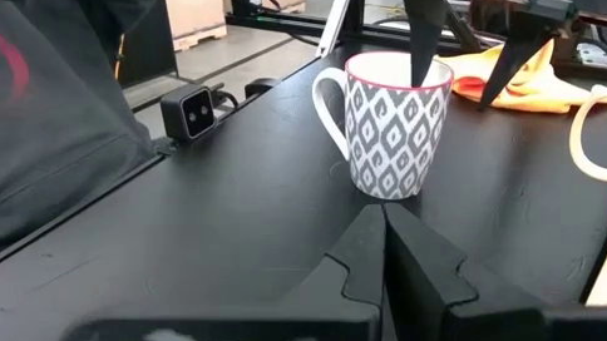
<question>What depth does the camera see pixel (105, 243) at?
(1) 62.9 centimeters (2) 30.7 centimeters</question>
<answer>2</answer>
<question>Which sits in front relative to the camera, pixel (226, 288) or pixel (341, 207)?
(1) pixel (226, 288) (2) pixel (341, 207)</question>
<answer>1</answer>
<question>Give me the range from the camera to pixel (211, 24).
(1) 719.5 centimeters (2) 341.7 centimeters</question>
<answer>2</answer>
<question>Quick one: depth of pixel (376, 237)?
(1) 16.1 centimeters (2) 11.4 centimeters (3) 22.5 centimeters (4) 8.1 centimeters</question>
<answer>4</answer>
<question>For this image, determine the depth of pixel (320, 162).
(1) 39.8 centimeters (2) 68.1 centimeters</question>
<answer>1</answer>
<question>Give me the range from the camera to pixel (103, 265).
(1) 28.9 centimeters (2) 46.5 centimeters</question>
<answer>1</answer>
